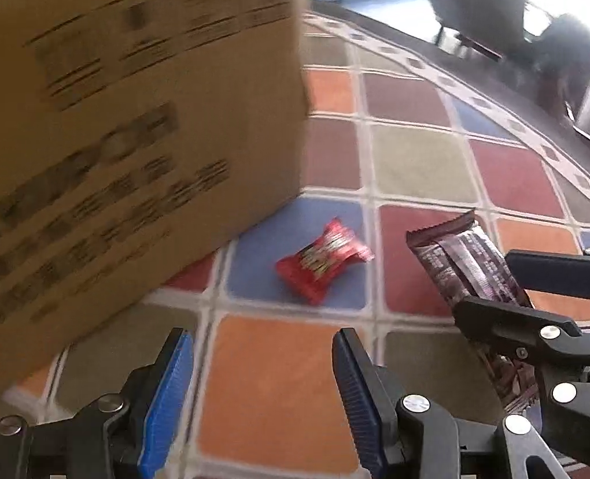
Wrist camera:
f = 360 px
Input: Give the depth of the red packet @ (x=322, y=261) relative to the camera.
Output: 16.1 cm
Input: Give me the depth of the box @ (x=65, y=177).
Output: 9.0 cm
Input: In this picture, how far from the camera is point (x=530, y=339)?
Output: 9.6 cm
Input: I need to know which is nearer the camera, point (x=128, y=409) or point (x=260, y=32).
Output: Point (x=128, y=409)
Input: How far back from point (x=47, y=132) is point (x=513, y=15) along the optical axis?
Output: 80.0 cm
Input: What's the depth to point (x=80, y=125)?
Output: 8.3 cm
Input: the depth at point (x=404, y=63)?
Output: 29.6 cm
Input: Estimate the distance that separates point (x=404, y=63) and the box @ (x=65, y=177).
Output: 30.6 cm
